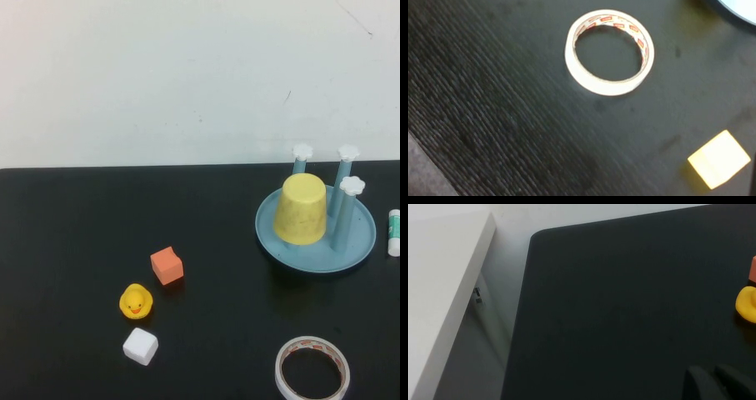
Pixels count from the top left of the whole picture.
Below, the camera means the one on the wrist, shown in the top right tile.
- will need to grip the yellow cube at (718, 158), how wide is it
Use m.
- Looks like 0.048 m.
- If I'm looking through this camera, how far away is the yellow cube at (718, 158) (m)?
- Its depth is about 0.425 m.
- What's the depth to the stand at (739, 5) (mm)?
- Around 565 mm.
